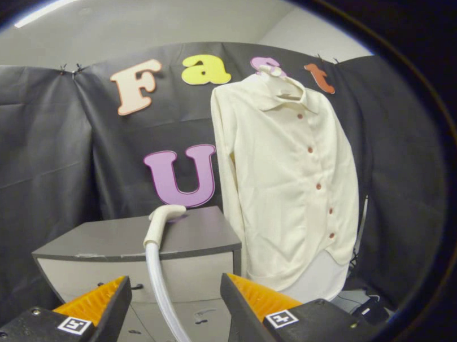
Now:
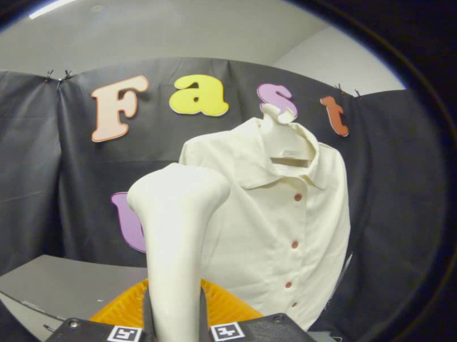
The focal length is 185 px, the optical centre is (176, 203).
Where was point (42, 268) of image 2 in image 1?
[89, 226]
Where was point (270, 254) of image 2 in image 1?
[294, 156]
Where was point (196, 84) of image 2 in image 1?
[200, 62]
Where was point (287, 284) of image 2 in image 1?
[317, 185]
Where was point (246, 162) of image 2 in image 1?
[258, 95]
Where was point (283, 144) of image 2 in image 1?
[279, 87]
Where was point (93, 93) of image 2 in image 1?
[111, 77]
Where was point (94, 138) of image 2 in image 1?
[120, 112]
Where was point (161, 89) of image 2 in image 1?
[172, 68]
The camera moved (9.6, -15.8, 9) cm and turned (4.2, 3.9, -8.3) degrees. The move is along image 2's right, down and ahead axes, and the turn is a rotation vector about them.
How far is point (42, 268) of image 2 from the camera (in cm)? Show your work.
In image 1: (89, 226)
Lens distortion: too large to triangulate
Estimated depth ≈ 44.5 cm
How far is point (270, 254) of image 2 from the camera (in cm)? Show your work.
In image 1: (294, 156)
Lens distortion: too large to triangulate
Estimated depth ≈ 27.8 cm
